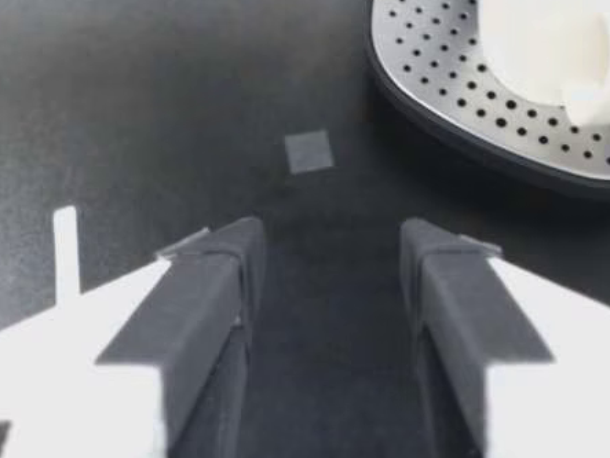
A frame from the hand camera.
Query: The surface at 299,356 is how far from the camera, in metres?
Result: 0.344 metres
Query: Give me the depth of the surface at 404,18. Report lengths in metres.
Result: 0.372 metres
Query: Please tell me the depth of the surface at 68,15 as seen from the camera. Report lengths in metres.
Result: 0.414 metres
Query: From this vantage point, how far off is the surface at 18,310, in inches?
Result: 13.9 inches
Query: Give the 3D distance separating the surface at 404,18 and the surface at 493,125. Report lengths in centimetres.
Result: 6.2 centimetres
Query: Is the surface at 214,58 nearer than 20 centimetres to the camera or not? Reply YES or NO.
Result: NO
